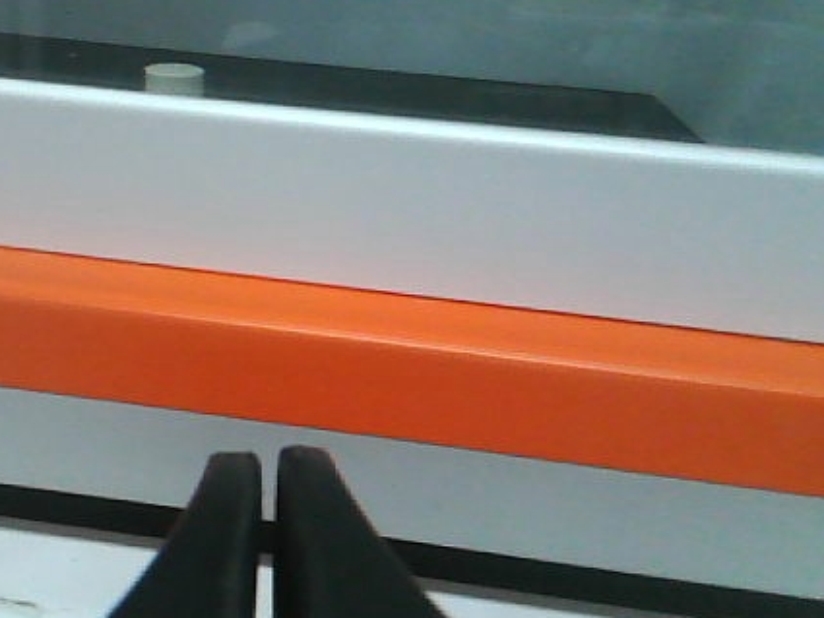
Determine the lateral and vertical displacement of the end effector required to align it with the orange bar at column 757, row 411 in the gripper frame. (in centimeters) It's 9.6 centimeters right and 2.1 centimeters down in the gripper's frame.
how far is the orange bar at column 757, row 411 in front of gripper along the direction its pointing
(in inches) 2.6 inches.
